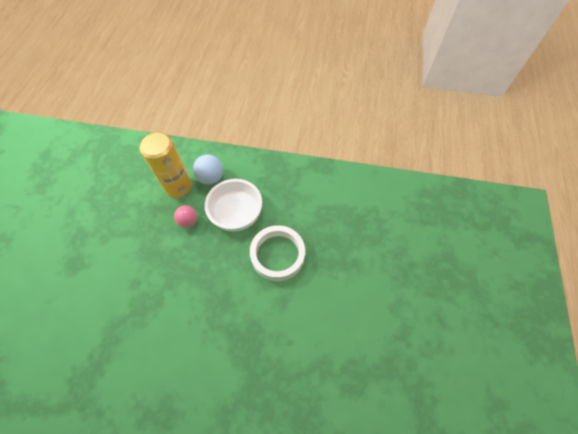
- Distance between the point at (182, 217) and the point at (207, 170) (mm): 99 mm
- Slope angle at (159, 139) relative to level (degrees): 0 deg
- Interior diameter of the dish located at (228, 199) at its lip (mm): 94 mm
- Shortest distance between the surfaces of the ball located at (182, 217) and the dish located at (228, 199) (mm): 19 mm
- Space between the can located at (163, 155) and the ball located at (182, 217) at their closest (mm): 35 mm
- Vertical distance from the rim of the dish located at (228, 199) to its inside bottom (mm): 25 mm
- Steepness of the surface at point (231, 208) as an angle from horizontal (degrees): 0 deg
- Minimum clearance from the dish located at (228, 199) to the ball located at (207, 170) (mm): 13 mm
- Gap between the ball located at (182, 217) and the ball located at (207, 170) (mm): 55 mm
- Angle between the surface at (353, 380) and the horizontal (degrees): 0 deg
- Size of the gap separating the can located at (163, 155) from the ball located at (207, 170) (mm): 11 mm
